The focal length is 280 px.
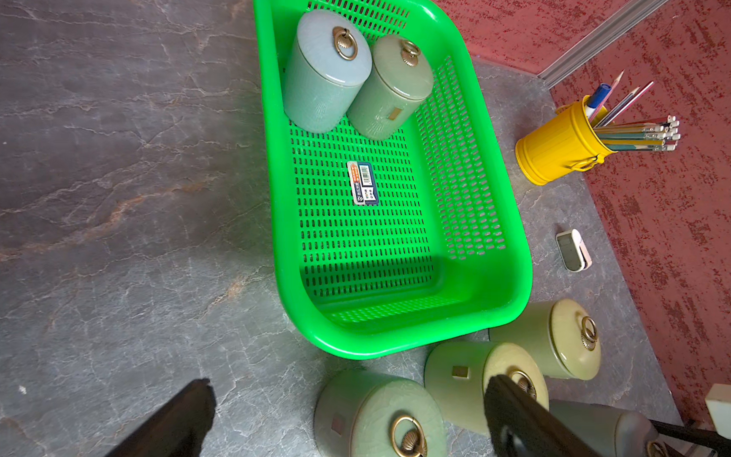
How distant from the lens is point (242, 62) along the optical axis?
1.075ft

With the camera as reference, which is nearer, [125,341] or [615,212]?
[125,341]

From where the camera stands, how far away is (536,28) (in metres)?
0.599

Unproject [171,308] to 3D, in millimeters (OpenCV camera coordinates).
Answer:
(-163, 63, 227)

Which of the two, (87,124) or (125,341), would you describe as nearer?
(125,341)

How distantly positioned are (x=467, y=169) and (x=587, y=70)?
57.4 centimetres

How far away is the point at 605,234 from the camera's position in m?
0.616

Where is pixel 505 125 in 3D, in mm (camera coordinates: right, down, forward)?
(265, -184, 561)

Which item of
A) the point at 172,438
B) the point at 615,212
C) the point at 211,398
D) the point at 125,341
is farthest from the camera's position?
the point at 615,212

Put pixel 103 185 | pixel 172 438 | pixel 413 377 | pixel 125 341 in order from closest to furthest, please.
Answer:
1. pixel 172 438
2. pixel 125 341
3. pixel 103 185
4. pixel 413 377

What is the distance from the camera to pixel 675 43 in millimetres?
570

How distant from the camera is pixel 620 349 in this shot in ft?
1.701

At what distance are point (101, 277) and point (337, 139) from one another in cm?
26.6

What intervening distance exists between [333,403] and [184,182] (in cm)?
23.0

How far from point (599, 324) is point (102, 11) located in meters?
0.789

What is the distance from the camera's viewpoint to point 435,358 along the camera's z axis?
317 mm

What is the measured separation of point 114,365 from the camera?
0.658 feet

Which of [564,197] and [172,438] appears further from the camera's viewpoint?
[564,197]

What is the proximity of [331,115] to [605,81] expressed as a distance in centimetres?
68.6

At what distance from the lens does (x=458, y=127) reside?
36.7cm

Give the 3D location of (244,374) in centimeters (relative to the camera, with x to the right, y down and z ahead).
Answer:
(-10.6, 11.8, 23.9)

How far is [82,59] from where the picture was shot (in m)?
0.248

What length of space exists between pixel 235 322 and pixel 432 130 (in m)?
0.329
